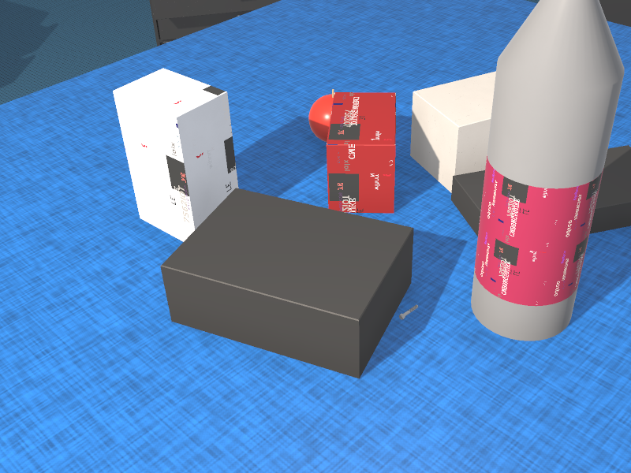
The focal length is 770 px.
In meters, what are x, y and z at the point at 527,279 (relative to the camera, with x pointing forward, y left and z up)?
(0.615, -0.170, -0.035)

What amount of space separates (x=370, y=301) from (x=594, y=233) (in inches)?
11.63

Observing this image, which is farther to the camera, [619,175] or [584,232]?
[619,175]

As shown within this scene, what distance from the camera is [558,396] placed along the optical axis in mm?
604

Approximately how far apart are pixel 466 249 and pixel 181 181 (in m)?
0.286

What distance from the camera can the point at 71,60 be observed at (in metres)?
2.776

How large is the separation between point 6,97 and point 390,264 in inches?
88.61

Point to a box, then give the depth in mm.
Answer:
[291,279], 629 mm

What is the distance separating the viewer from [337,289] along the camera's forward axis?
61.7cm

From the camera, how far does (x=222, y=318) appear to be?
0.656 metres

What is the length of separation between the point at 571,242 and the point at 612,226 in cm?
20.4

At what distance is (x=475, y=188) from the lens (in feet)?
2.584

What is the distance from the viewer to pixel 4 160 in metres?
0.936

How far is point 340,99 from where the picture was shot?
2.783 ft

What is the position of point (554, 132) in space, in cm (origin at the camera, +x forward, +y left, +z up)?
(53.5, -16.7, 7.2)

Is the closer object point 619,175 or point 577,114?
point 577,114

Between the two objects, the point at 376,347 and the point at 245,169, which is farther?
the point at 245,169

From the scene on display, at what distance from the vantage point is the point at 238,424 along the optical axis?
593 millimetres
